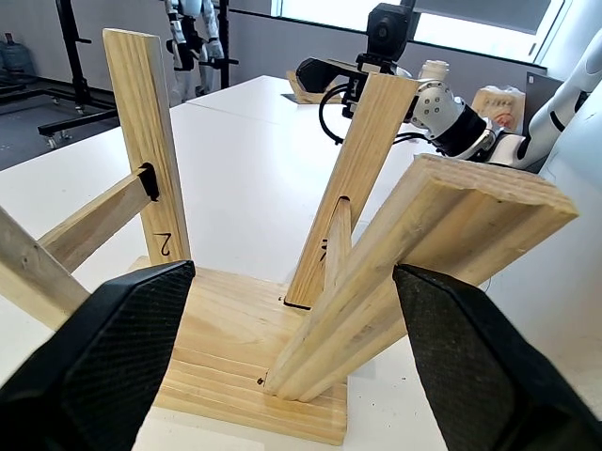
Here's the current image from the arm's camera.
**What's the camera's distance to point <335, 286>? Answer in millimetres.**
It's 121 mm away.

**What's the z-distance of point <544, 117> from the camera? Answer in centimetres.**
Its depth is about 37.0 cm.

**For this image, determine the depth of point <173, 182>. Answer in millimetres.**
About 207 mm from the camera.

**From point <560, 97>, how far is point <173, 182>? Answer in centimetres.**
Best guess: 45.4 cm.

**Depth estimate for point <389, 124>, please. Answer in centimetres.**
About 18.9 cm from the camera.

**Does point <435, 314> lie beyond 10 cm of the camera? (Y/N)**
N

